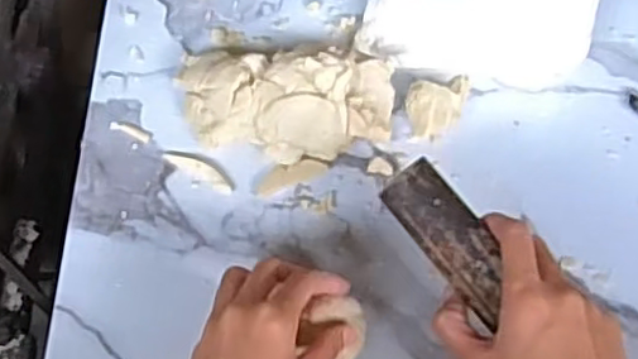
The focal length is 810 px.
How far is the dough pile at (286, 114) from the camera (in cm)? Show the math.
Endpoints: (182, 107), (395, 101)
Physical span ≈ 14.8 cm
Span in pixels = √((395 - 182)² + (107 - 101)²) = 213 px
Distance from the camera = focal length · physical span / span in pixels = 810 · 14.8 / 213 = 56.3 cm
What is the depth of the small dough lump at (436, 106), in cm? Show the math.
Endpoints: (402, 105), (465, 105)
Physical span ≈ 4.5 cm
Span in pixels = 465 - 402 = 63 px
Distance from the camera = focal length · physical span / span in pixels = 810 · 4.5 / 63 = 57.9 cm
